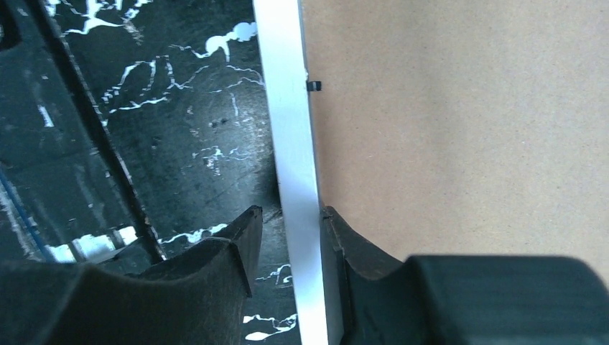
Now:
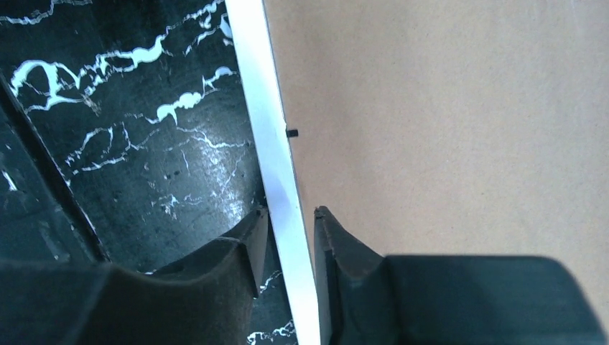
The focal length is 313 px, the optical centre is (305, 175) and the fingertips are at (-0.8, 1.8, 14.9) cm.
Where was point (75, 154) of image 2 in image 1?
[113, 90]
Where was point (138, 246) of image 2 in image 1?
[176, 202]
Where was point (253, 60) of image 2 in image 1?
out of view
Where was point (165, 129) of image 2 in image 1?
[214, 66]
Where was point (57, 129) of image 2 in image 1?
[95, 58]
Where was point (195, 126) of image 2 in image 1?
[250, 64]
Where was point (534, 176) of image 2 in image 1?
out of view
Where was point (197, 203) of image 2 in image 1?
[244, 159]
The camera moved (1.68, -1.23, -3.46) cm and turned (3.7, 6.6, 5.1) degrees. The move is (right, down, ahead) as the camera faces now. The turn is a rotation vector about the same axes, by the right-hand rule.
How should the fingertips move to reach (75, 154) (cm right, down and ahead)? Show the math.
Same point in image 1: (113, 90)
Lens distortion: small
Without the rotation = (113, 90) rotated by (-3.7, -6.6, -5.1) degrees = (56, 125)
Parallax in y = 125 - 154 = -29 px
Pixels from centre = 125 - 175 = -50 px
Depth = (focal length · move down - pixels from centre · move ahead) / parallax = (313 · (-1.23) - (-50) · (-3.46)) / (-29) = (-384.99 - 173) / (-29) = -557.99 / (-29) = 19.2 cm
Right of the camera ≈ -14.3 cm
Down from the camera ≈ -1.3 cm
From the fingertips = (right, down, depth) - fingertips = (-14.3, -1.3, 19.2) - (-0.8, 1.8, 14.9) = (-13.5, -3.1, 4.3) cm
If I closed now, would that point be between the fingertips? no
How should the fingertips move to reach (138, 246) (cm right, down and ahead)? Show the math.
Same point in image 1: (176, 202)
Lens distortion: small
Without the rotation = (176, 202) rotated by (-3.7, -6.6, -5.1) degrees = (134, 238)
Parallax in y = 238 - 246 = -8 px, too small to triangulate
Depth ≈ 20.3 cm
Right of the camera = (x - centre x) · depth / focal length = (138 - 305) · 20.3 / 313 = -10.8 cm
Down from the camera = (y - centre y) · depth / focal length = (246 - 175) · 20.3 / 313 = 4.6 cm
From the fingertips = (right, down, depth) - fingertips = (-10.8, 4.6, 20.3) - (-0.8, 1.8, 14.9) = (-10.0, 2.8, 5.4) cm
If I closed now, would that point be between the fingertips? no
